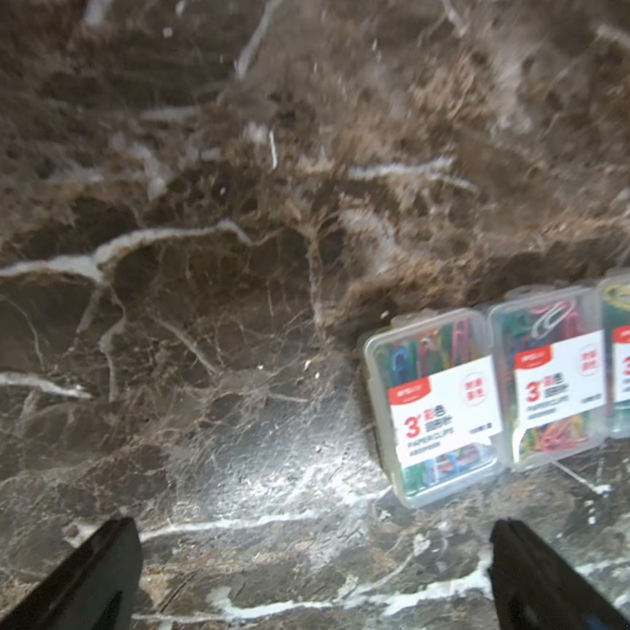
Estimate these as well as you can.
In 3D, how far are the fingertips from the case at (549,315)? It measures 13.7cm.
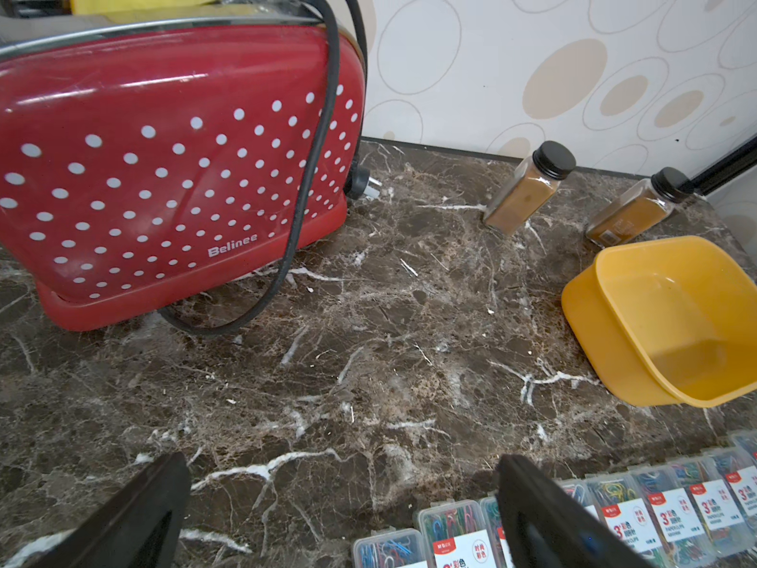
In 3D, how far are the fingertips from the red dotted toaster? It measures 17.1cm.
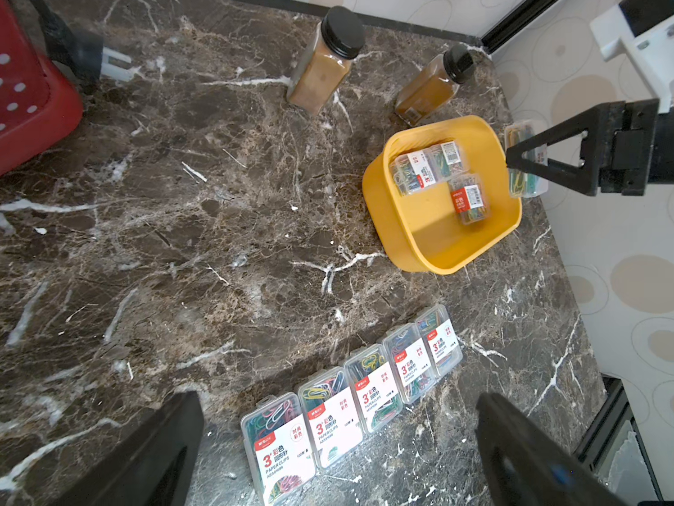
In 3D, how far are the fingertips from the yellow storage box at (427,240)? It measures 35.0cm.
